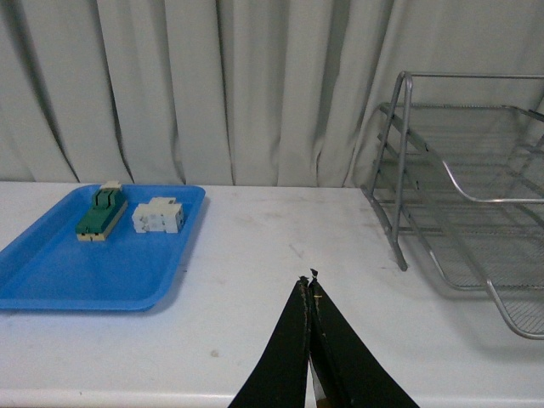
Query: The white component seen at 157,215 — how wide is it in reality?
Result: 8.3 cm
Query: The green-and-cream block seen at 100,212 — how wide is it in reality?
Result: 5.2 cm
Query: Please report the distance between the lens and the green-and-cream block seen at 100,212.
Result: 57.6 cm
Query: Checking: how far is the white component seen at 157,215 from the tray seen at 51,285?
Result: 17.9 cm
